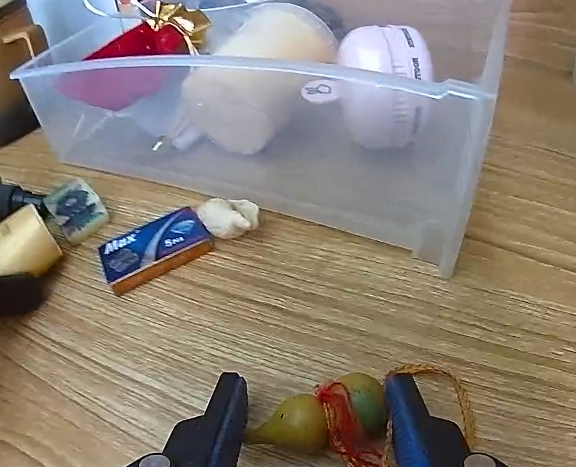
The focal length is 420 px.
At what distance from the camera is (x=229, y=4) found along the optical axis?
11.31 inches

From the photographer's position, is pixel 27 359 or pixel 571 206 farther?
pixel 571 206

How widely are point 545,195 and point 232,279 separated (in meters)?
0.158

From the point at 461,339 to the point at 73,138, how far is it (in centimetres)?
22.7

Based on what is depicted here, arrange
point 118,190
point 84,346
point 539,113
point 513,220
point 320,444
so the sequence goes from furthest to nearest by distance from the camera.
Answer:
point 539,113 > point 118,190 > point 513,220 > point 84,346 > point 320,444

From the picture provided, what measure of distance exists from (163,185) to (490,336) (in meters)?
0.171

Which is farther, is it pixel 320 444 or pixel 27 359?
pixel 27 359

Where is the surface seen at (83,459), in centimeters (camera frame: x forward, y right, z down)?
(11.3, -7.1, 7.3)

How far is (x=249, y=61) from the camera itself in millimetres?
132

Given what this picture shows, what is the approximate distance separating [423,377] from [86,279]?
0.479 ft

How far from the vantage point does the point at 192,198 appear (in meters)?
0.203

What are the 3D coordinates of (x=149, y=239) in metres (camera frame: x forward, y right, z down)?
(0.175, -0.060, 0.002)

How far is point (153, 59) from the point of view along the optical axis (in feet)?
0.492

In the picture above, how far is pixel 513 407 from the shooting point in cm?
11.1

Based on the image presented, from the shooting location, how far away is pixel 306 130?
14.2 cm

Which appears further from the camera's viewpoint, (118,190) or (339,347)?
(118,190)

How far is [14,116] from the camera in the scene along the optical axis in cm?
28.3

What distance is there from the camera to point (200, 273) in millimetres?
167

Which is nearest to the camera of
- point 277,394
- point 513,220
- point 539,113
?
point 277,394

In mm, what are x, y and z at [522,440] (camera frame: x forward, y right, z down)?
(103, 73, 63)

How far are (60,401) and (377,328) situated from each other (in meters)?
0.120

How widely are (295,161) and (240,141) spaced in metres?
0.024

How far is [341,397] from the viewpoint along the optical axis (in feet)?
0.340
